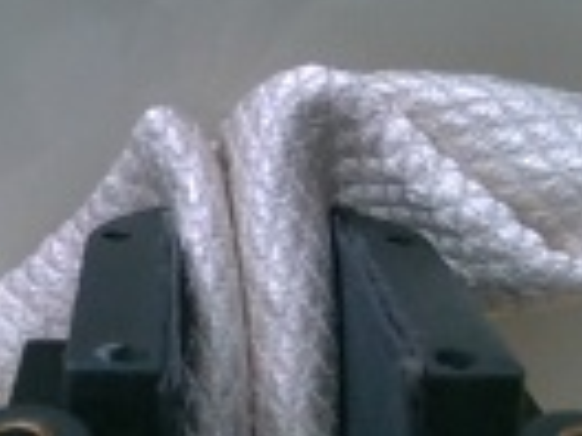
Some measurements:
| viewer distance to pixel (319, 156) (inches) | 3.5 |
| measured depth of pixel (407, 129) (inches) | 3.5 |
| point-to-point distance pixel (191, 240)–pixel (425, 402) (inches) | 1.1 |
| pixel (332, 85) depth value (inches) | 3.3 |
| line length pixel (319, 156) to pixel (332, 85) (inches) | 0.3 |
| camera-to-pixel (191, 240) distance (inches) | 3.4 |
